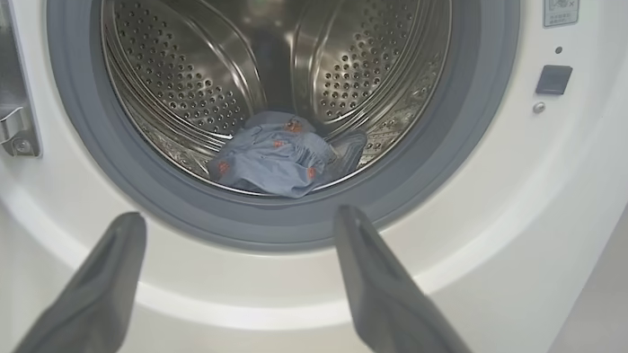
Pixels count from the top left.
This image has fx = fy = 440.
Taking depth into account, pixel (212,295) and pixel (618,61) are 15 inches apart.
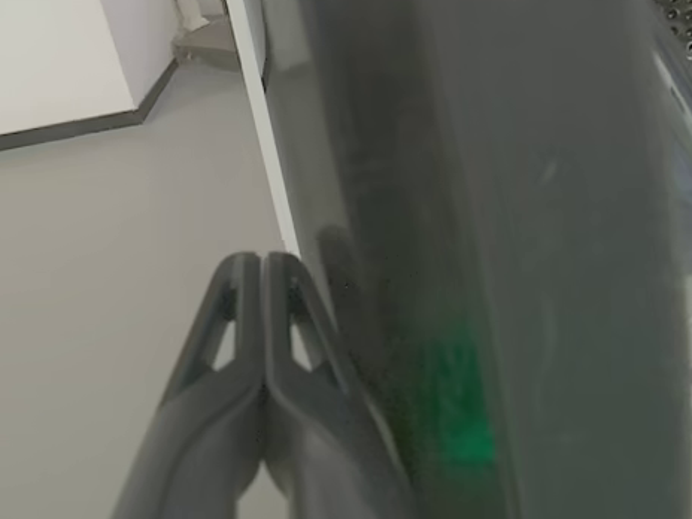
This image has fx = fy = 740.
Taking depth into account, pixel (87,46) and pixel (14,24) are 7 inches apart.
